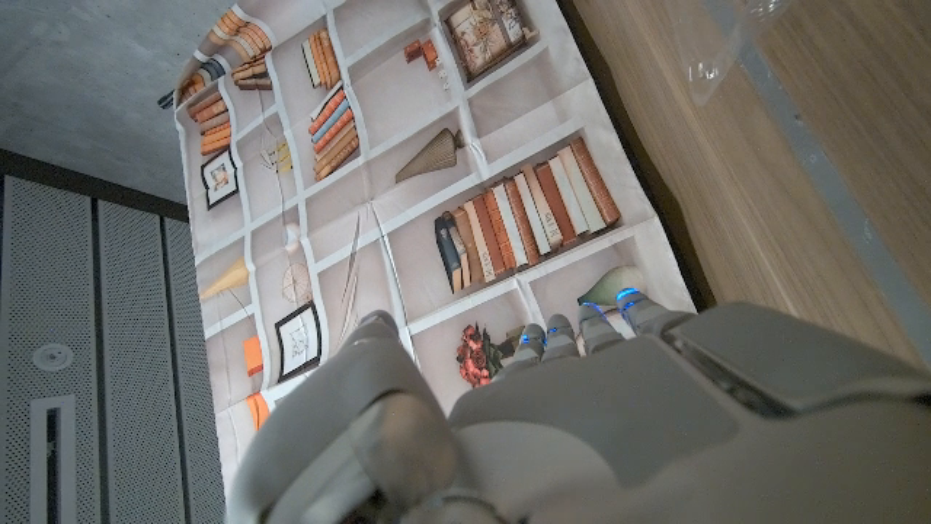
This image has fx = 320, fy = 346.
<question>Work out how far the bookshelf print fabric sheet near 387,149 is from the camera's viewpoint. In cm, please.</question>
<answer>roughly 59.8 centimeters</answer>
